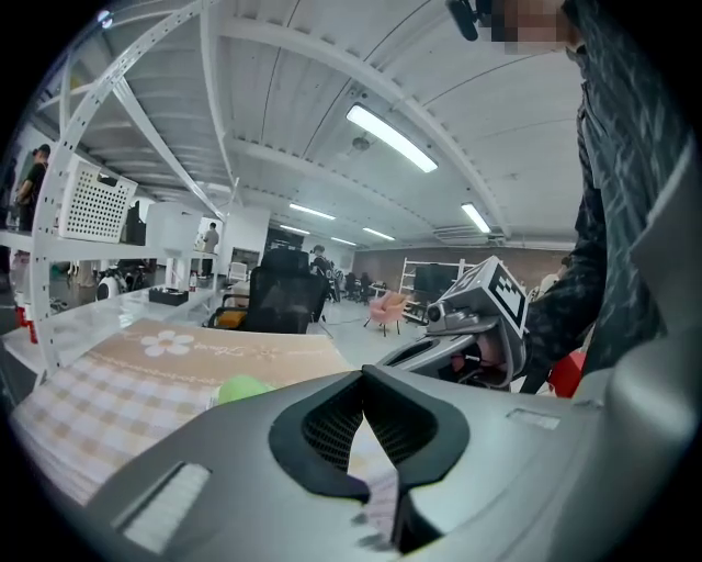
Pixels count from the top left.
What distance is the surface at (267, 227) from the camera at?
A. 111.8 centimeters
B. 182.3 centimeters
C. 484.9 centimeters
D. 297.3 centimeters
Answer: C
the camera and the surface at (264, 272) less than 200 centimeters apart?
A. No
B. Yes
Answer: B
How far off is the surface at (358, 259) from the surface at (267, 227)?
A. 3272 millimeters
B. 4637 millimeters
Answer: A
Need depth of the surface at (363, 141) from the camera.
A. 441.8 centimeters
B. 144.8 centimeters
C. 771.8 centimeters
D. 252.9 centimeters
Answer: B
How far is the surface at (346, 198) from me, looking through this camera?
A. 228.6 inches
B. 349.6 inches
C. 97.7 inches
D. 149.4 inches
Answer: D
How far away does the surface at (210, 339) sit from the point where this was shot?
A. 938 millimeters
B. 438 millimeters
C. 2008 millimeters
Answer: B
